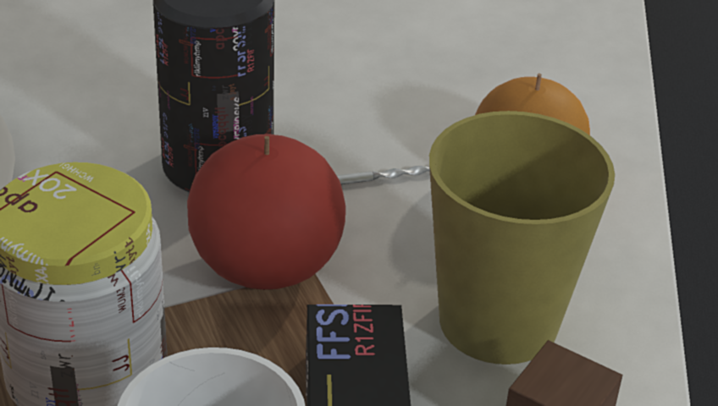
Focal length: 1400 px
### Does the can at (x=212, y=78) or the jar at (x=78, y=285) sit farther from the camera?
the can

### What's the distance to the cup at (x=509, y=259) from the camera position? Measure in centimetres.
65.8 centimetres

### Distance of the point at (x=55, y=378) from the lens? Measure in centimetres.
63.9 centimetres

### Along the viewing direction, how far away is the point at (x=541, y=375)? Measure in centimetres.
65.5 centimetres

### Need depth of the point at (x=588, y=264) from the camera. Measure in centimetres.
78.0 centimetres

